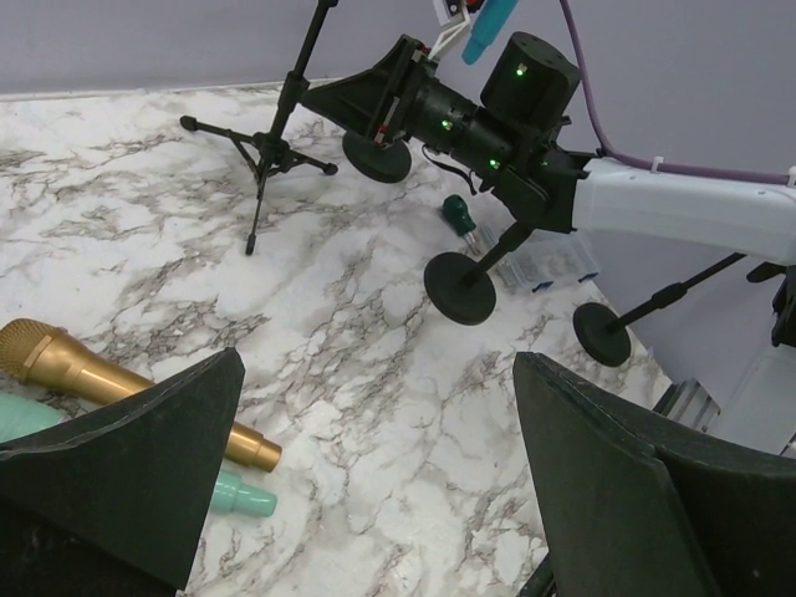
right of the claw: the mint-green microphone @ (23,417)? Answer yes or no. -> no
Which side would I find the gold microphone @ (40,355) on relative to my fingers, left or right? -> left
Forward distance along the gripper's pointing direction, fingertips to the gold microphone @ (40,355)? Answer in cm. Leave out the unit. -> 12.0
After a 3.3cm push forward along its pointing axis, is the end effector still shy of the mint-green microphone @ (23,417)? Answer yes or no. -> yes
